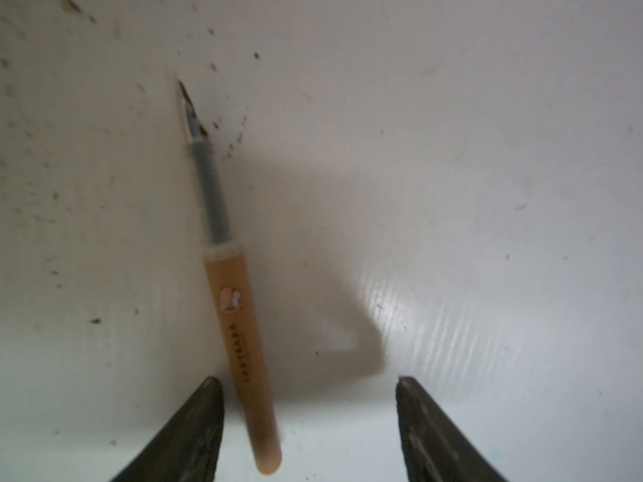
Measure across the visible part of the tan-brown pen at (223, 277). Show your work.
Real size ≈ 1.3 cm
Opposite edges: (207, 281), (248, 272)
Size in pixels = √((248 - 207)² + (281 - 272)²) = 42 px
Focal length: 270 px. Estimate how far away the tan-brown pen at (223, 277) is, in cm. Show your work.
Distance from the camera = focal length × real size / size in pixels = 270 × 1.3 / 42 = 8.4 cm
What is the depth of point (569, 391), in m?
0.12
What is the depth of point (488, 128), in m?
0.09
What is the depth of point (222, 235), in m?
0.08
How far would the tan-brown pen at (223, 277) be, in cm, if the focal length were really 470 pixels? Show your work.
Distance from the camera = focal length × real size / size in pixels = 470 × 1.3 / 42 = 14.5 cm
